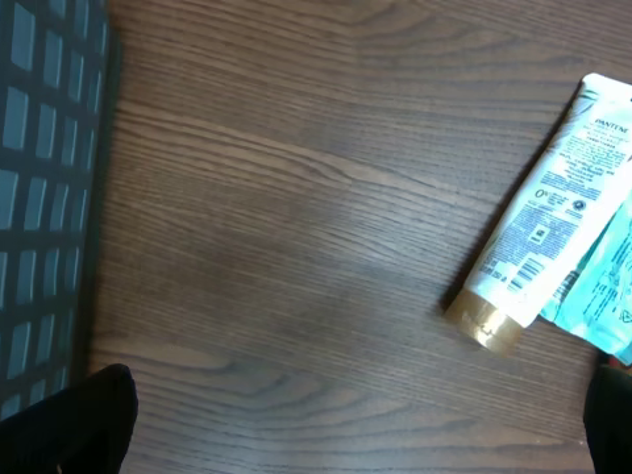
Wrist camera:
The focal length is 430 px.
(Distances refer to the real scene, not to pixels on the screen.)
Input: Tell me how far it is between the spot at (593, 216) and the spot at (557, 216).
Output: Just about 2 centimeters.
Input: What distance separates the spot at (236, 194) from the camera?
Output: It's 32 centimeters away.
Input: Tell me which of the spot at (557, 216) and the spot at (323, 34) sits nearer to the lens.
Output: Looks like the spot at (557, 216).
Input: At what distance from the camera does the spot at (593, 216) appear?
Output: About 26 centimeters from the camera.
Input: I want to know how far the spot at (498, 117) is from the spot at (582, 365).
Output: Estimated: 20 centimeters.
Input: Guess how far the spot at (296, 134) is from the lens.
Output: It's 31 centimeters away.
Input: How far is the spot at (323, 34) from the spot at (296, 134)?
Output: roughly 8 centimeters
